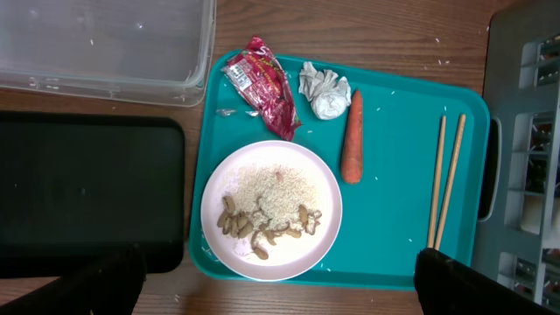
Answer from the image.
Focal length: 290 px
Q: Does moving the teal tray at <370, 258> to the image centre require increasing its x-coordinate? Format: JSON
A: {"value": "no"}
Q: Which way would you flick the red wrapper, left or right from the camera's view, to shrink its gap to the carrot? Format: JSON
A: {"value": "right"}
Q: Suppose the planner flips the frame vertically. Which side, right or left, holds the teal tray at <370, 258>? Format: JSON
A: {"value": "right"}
